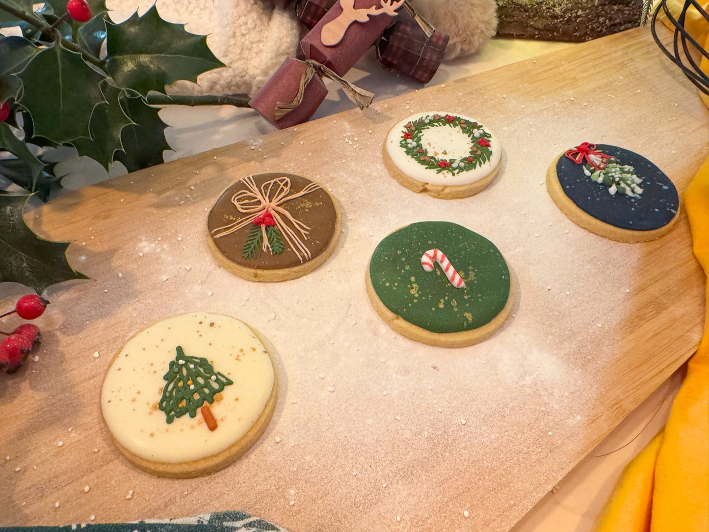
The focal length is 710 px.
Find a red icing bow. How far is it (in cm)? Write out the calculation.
Location: (587, 154)
Edge pixels: (566, 151), (609, 158)
Apparent span = √((609 - 566)² + (158 - 151)²) = 44 px
Actual span ≈ 2.5 cm
Depth = focal length · actual span / apparent span = 710 · 2.5 / 44 = 40.3 cm
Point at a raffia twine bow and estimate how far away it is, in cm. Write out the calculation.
Location: (270, 204)
Edge pixels: (233, 195), (310, 229)
Apparent span = √((310 - 233)² + (229 - 195)²) = 84 px
Actual span ≈ 4.3 cm
Depth = focal length · actual span / apparent span = 710 · 4.3 / 84 = 36.3 cm
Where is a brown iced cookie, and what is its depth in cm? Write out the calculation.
Location: (272, 226)
Edge pixels: (208, 234), (339, 219)
Apparent span = √((339 - 208)² + (234 - 219)²) = 132 px
Actual span ≈ 6.6 cm
Depth = focal length · actual span / apparent span = 710 · 6.6 / 132 = 35.5 cm
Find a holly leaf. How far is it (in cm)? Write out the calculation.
Location: (155, 53)
Edge pixels: (107, 49), (223, 65)
Apparent span = √((223 - 107)² + (65 - 49)²) = 117 px
Actual span ≈ 5.5 cm
Depth = focal length · actual span / apparent span = 710 · 5.5 / 117 = 33.4 cm
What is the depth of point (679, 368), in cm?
34.6
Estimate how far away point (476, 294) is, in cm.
33.8
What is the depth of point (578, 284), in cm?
36.5
